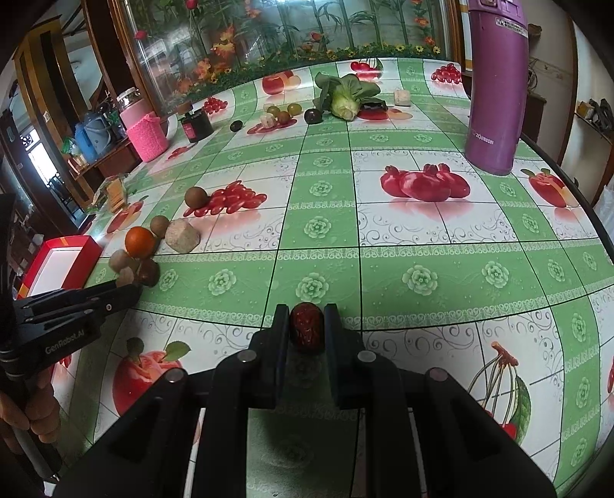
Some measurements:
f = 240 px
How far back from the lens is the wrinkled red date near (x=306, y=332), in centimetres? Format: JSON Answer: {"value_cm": 11.1}
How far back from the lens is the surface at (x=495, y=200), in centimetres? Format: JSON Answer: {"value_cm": 15.9}
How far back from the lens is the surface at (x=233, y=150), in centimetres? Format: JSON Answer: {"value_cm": 31.9}
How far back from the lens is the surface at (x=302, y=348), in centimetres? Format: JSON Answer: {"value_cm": 11.2}
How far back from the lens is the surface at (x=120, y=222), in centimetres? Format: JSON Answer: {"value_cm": 27.2}
